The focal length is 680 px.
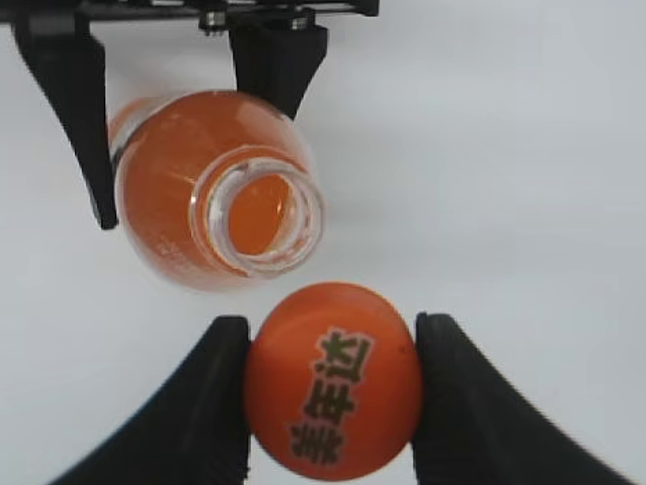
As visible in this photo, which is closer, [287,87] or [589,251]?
[287,87]

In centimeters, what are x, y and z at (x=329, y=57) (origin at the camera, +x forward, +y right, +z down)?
(38.7, 0.4, -10.6)

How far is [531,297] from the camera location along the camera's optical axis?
1.500 ft

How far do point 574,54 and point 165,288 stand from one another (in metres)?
0.297

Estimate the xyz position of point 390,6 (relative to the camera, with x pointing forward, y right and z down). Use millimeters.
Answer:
(394, 39, -138)

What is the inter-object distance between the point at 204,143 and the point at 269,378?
0.304ft

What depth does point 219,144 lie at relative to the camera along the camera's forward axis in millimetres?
181

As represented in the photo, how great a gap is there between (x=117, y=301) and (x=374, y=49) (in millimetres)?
204

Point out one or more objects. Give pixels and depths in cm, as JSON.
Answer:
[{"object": "removed cap", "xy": [332, 378], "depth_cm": 10.3}]

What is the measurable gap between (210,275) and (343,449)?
0.267 feet

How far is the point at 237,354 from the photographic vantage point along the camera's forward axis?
0.346 feet

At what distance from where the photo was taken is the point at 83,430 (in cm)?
37.9

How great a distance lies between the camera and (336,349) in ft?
0.337

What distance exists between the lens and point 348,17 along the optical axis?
1.270 feet

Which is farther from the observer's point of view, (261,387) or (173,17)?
(173,17)

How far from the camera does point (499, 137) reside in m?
0.431

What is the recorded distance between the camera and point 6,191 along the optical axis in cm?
34.8

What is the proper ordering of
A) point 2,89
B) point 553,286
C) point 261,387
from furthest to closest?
point 553,286
point 2,89
point 261,387
